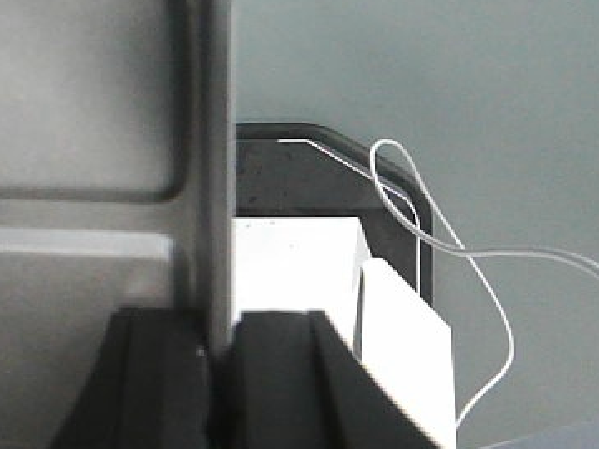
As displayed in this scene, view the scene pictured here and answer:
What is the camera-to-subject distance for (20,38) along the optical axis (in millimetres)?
108

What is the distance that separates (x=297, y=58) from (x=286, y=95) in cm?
10.2

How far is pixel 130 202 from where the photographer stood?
0.12m

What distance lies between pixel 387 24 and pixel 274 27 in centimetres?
16.9

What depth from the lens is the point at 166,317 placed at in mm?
109

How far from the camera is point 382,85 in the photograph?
1.06m

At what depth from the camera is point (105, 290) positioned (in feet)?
0.40

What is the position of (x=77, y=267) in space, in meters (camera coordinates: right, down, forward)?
(-0.033, 0.007, 0.121)

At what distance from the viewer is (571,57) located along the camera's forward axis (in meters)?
0.95

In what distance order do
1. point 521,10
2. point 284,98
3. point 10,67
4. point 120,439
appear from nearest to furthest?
point 120,439 < point 10,67 < point 521,10 < point 284,98

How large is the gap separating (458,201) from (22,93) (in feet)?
3.37

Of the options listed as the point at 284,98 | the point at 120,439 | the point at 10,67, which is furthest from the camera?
the point at 284,98

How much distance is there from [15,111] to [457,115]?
0.95 metres

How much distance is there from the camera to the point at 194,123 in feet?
0.36

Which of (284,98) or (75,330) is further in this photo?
(284,98)

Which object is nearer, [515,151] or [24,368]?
[24,368]

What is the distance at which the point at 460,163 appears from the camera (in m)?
1.07

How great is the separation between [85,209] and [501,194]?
0.98 m

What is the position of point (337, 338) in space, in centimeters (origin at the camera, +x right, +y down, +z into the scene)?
(0.5, 1.4, 10.7)

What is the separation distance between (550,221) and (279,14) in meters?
0.43

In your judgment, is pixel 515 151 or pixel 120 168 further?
pixel 515 151

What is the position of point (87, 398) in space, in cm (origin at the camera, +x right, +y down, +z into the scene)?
(-2.4, 2.0, 9.3)

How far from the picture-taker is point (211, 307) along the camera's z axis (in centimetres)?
11.1
